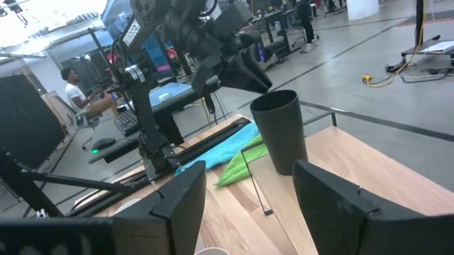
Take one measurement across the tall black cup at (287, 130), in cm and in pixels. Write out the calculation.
True size: about 6.5 cm
Endpoints: (264, 140), (302, 125)
Apparent size = sqrt((302 - 264)^2 + (140 - 125)^2) = 41 px
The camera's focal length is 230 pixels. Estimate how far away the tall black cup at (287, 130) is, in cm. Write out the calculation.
Depth = focal length * true size / apparent size = 230 * 6.5 / 41 = 36.5 cm
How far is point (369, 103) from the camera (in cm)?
243.0
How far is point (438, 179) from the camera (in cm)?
139.8
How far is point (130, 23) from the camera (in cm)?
47.1
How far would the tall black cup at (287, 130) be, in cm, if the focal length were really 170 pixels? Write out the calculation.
Depth = focal length * true size / apparent size = 170 * 6.5 / 41 = 27.0 cm
